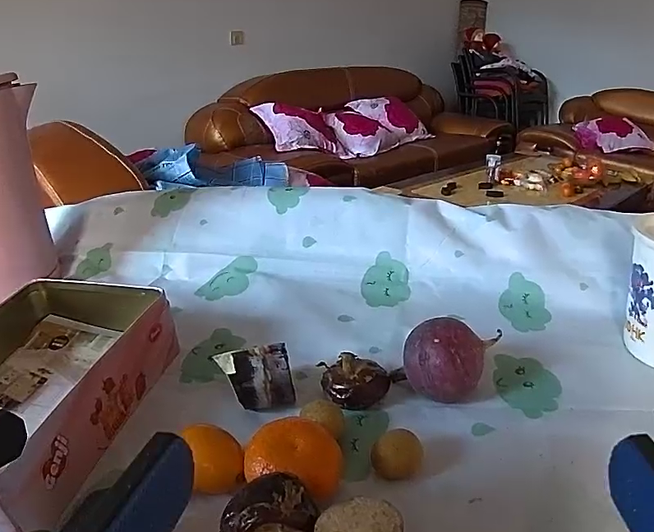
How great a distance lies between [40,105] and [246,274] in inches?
92.80

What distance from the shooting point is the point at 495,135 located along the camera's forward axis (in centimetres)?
335.5

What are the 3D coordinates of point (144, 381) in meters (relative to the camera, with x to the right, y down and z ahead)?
(-0.126, 0.076, 0.322)

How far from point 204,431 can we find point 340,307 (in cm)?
19.0

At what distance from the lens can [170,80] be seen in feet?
8.702

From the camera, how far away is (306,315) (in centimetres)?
40.2

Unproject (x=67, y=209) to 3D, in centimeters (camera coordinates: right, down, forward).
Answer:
(-32.7, -7.3, 57.1)

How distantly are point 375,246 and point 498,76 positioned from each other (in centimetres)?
389.9

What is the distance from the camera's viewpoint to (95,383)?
0.271 m

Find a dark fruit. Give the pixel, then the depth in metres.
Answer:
(269, 520), 0.187 metres

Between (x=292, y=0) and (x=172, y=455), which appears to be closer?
(x=172, y=455)

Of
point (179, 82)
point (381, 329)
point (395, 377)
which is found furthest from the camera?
point (179, 82)

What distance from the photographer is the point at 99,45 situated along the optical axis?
2299 millimetres

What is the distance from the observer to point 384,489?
236 millimetres

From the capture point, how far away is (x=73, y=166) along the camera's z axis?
4.377 ft

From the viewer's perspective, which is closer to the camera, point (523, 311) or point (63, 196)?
point (523, 311)

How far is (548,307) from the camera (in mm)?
393

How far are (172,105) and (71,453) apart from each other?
277.0cm
